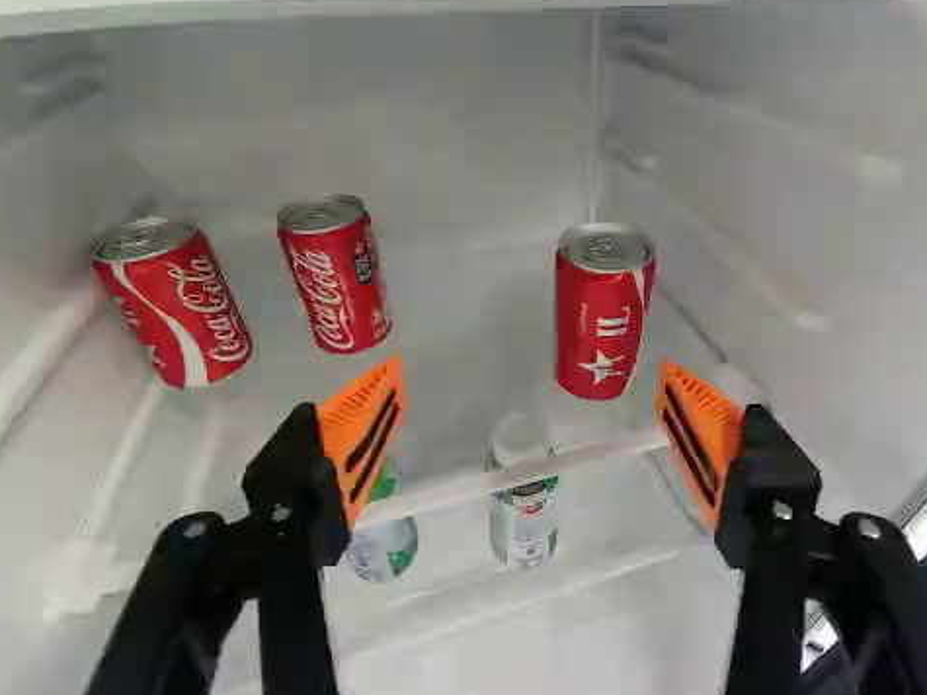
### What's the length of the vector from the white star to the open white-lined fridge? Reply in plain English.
They're about 10.8 inches apart.

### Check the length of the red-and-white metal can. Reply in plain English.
Probably 4.4 inches.

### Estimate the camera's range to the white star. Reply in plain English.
11.2 inches or so.

